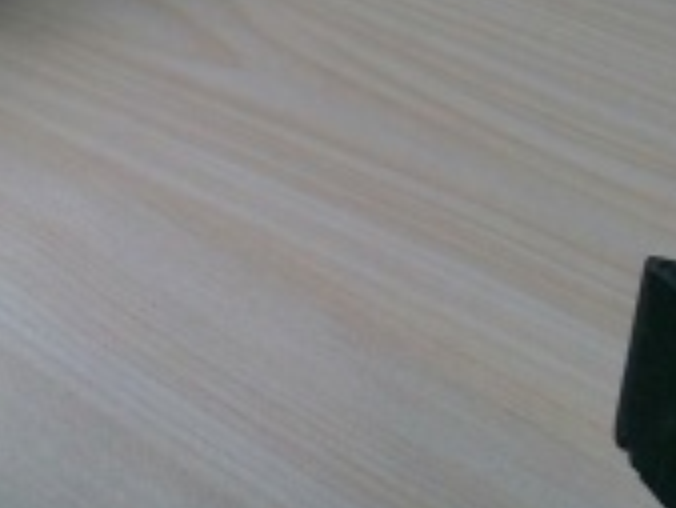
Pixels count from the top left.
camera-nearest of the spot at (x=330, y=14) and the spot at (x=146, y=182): the spot at (x=146, y=182)
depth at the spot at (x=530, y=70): 251 mm
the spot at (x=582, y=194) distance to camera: 219 mm
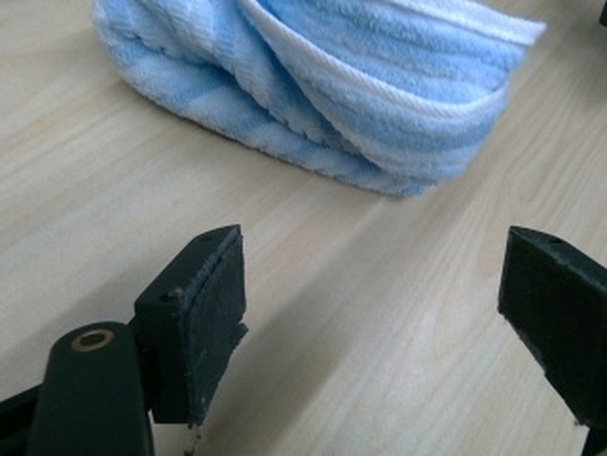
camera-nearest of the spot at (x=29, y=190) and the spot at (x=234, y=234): the spot at (x=234, y=234)
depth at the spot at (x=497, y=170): 194 mm
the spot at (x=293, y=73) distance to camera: 122 mm
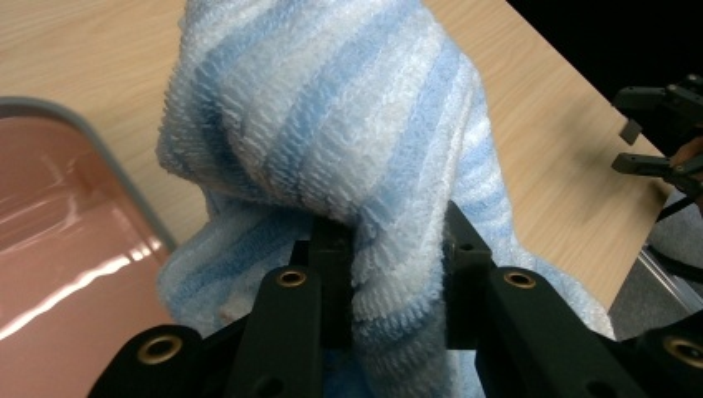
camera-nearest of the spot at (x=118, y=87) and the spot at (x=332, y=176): the spot at (x=332, y=176)
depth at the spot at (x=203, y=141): 87 mm
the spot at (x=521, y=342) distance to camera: 56 mm
